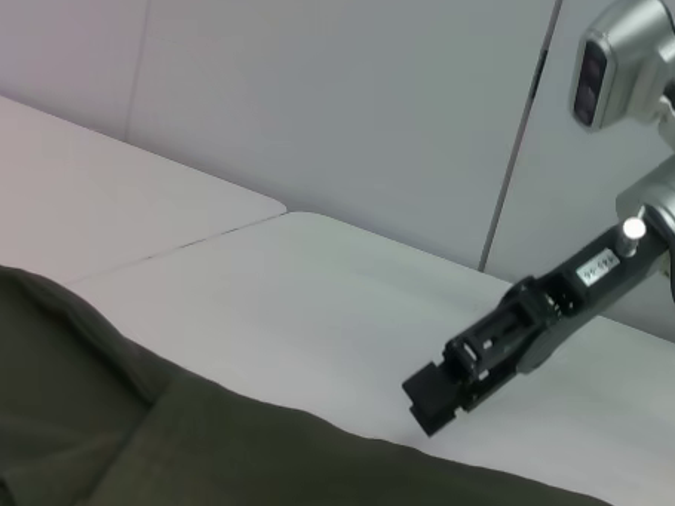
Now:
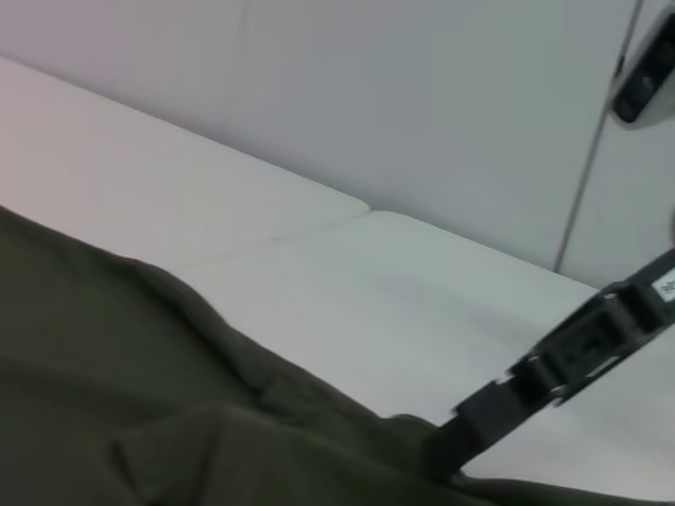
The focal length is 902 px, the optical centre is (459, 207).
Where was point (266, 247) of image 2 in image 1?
[171, 251]
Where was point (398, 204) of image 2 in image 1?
[316, 203]
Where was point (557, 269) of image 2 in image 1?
[481, 268]
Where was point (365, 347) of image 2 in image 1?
[276, 358]
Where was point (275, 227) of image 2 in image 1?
[182, 230]
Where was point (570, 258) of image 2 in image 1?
[493, 257]
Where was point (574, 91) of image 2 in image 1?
[497, 85]
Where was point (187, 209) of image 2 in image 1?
[85, 213]
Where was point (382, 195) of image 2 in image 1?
[299, 194]
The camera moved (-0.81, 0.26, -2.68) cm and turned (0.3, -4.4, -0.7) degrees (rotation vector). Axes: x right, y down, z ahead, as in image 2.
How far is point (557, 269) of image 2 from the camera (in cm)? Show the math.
Match in image 1: (481, 268)
Lens distortion: small
With the camera's turn undone = (481, 268) rotated by (-0.3, 4.4, 0.7) degrees = (550, 274)
Shift in x = 550 - 557 = -7 px, too small to triangulate
Depth by eye: about 83.3 cm
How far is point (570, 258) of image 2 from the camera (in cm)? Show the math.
Match in image 1: (493, 257)
Lens distortion: small
With the camera's turn undone = (493, 257) rotated by (-0.3, 4.4, 0.7) degrees = (562, 263)
Shift in x = 562 - 570 = -8 px, too small to triangulate
Depth by eye: about 82.8 cm
